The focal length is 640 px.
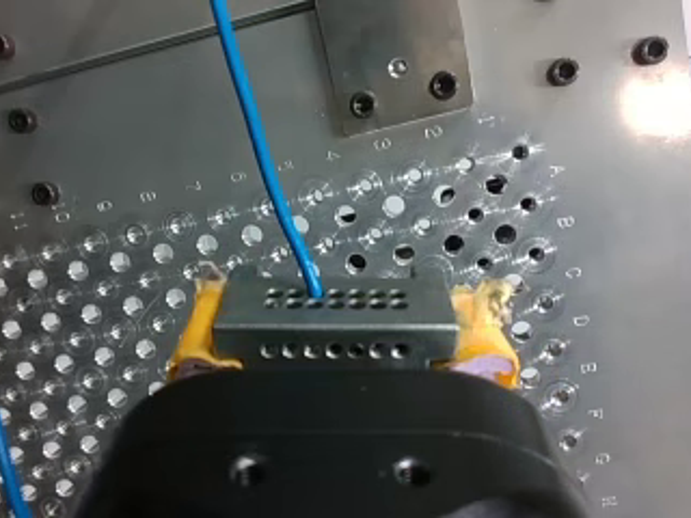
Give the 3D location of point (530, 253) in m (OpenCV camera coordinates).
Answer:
(0.073, -0.002, 0.257)

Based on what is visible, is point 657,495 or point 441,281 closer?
point 441,281

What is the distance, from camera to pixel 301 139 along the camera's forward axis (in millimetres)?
258

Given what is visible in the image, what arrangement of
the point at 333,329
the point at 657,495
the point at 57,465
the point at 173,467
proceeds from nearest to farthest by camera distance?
the point at 173,467 → the point at 333,329 → the point at 657,495 → the point at 57,465

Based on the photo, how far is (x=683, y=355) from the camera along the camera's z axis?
0.257 metres

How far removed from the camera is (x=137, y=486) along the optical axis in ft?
0.230

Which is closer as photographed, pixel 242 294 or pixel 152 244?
pixel 242 294

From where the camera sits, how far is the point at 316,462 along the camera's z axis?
73 mm

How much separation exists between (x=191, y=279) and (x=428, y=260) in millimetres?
101

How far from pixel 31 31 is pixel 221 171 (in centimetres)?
9.5

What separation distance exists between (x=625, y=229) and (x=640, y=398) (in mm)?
69

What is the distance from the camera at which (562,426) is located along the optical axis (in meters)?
0.269

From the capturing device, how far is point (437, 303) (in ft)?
0.393

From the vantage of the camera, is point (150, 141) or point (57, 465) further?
point (57, 465)

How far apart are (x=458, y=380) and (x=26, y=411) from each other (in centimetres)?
27.5

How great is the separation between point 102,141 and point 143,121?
0.066 ft

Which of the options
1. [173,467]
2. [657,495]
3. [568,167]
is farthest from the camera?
[657,495]

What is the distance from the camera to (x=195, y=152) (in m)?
0.264

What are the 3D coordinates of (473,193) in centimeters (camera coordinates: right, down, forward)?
(5.0, -2.6, 25.4)

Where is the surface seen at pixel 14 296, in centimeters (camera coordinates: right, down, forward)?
(-14.9, 1.7, 28.8)

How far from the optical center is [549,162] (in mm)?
248

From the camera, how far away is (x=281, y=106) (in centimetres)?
25.6

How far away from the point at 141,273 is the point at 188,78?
3.33 inches
